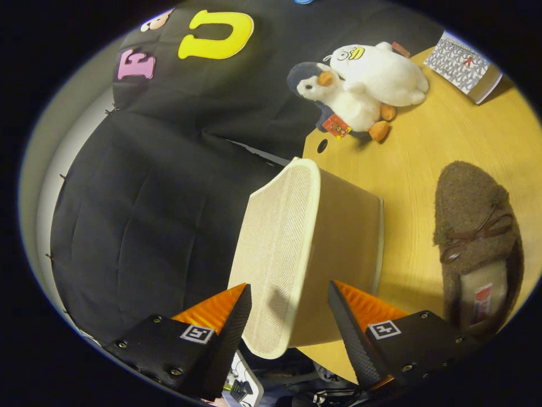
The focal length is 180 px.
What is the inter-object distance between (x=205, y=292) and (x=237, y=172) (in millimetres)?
764

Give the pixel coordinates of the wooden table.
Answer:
(429, 147)

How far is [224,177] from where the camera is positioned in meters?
0.965

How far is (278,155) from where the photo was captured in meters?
1.030

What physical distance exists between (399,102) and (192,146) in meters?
0.976

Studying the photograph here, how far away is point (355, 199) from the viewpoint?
230 millimetres

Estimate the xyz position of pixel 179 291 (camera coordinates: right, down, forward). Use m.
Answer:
(-0.500, 0.520, 0.790)

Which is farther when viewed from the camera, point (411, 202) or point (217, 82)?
point (217, 82)

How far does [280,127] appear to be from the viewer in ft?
2.644

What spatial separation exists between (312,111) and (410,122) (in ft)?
1.629

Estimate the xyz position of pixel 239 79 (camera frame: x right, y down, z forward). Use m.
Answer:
(-0.140, -0.565, 0.571)

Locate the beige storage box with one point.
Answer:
(305, 249)

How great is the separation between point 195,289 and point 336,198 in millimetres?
940

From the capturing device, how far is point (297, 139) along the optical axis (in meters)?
0.864

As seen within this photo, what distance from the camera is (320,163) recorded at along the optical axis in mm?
538

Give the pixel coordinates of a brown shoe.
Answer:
(472, 238)

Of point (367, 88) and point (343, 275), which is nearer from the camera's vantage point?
point (343, 275)

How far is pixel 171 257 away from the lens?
0.817 meters

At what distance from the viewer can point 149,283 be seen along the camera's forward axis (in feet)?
2.402

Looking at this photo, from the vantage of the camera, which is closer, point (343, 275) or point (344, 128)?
point (343, 275)
